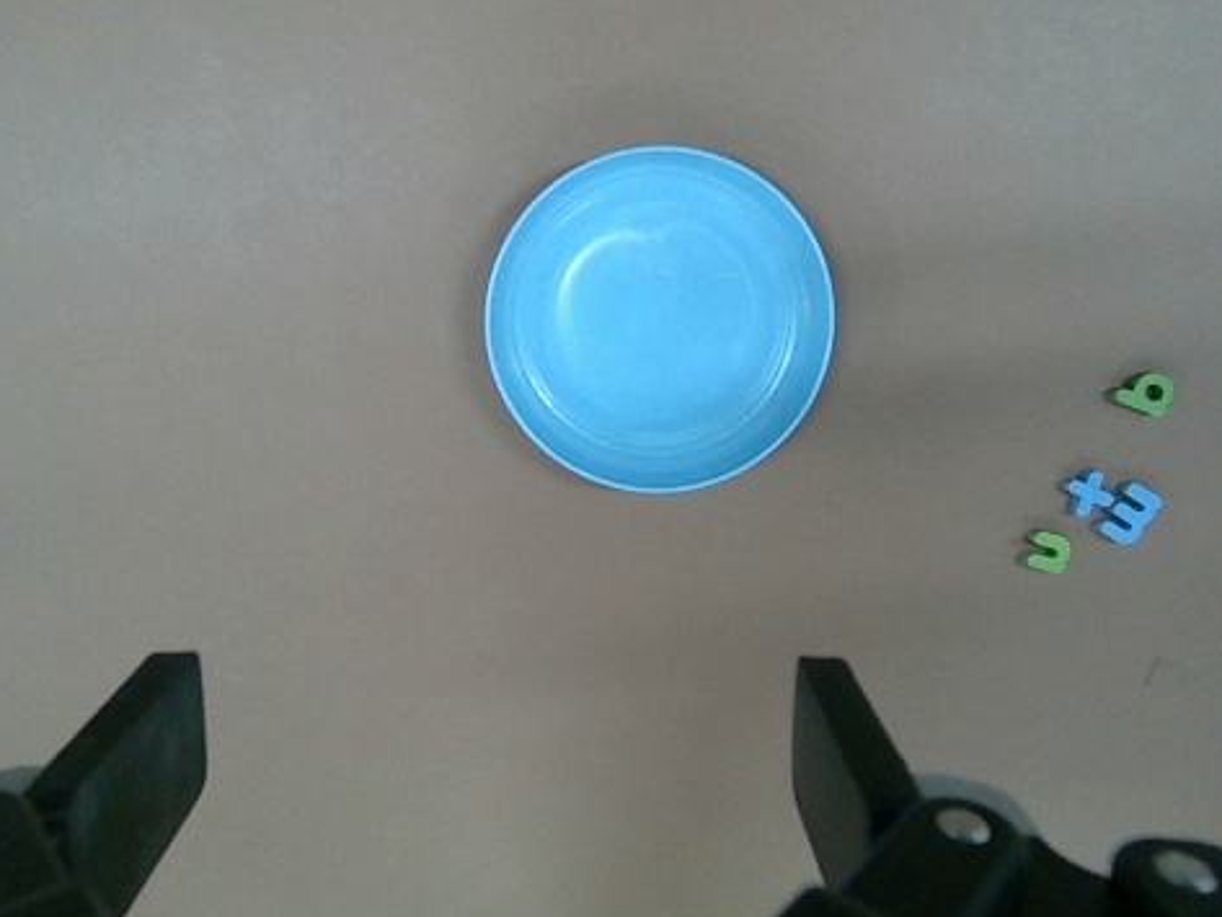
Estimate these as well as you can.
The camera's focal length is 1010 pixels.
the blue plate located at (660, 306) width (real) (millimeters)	198
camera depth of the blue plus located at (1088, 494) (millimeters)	607
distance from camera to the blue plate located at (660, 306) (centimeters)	59.1
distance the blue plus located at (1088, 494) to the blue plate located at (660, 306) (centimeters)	28.8
